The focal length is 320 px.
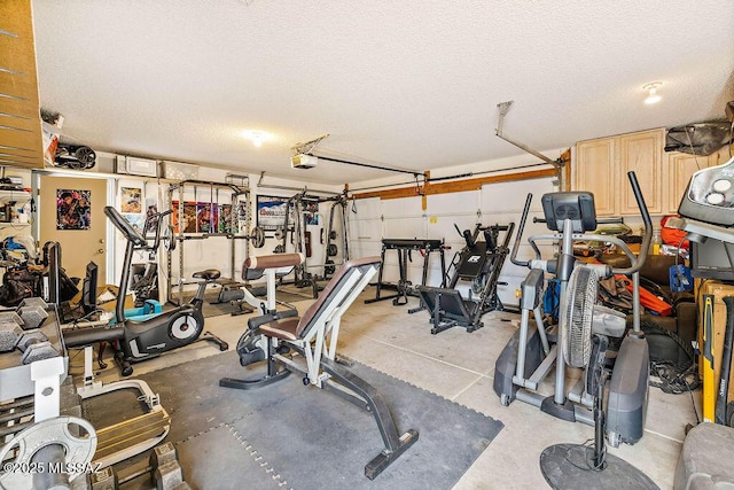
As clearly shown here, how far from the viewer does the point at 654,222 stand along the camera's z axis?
4074 mm

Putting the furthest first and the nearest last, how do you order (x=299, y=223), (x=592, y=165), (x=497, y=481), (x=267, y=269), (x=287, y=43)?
(x=299, y=223) → (x=592, y=165) → (x=267, y=269) → (x=287, y=43) → (x=497, y=481)

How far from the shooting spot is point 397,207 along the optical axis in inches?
288

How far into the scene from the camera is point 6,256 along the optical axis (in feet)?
11.9

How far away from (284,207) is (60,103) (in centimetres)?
456

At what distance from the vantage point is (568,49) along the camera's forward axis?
2.20 meters

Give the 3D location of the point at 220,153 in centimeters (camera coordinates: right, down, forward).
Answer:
(-238, -149, 513)

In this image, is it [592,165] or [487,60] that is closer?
[487,60]

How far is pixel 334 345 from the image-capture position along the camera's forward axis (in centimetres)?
232

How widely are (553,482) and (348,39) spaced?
2.83 metres

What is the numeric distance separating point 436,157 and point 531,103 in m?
2.39

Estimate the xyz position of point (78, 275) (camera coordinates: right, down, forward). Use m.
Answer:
(-5.23, 0.56, 5.72)

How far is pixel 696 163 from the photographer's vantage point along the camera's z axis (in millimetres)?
3615

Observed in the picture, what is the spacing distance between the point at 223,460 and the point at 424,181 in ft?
19.6

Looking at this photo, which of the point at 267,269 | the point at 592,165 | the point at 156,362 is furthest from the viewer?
the point at 592,165

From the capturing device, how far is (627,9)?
1.79m

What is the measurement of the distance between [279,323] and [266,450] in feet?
2.95

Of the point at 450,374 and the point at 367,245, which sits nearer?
the point at 450,374

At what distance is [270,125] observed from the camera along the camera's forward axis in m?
3.78

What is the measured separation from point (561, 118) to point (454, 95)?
147cm

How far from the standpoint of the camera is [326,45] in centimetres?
215

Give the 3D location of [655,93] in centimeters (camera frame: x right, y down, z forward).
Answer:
(260, -136, 284)

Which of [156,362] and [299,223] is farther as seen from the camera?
[299,223]
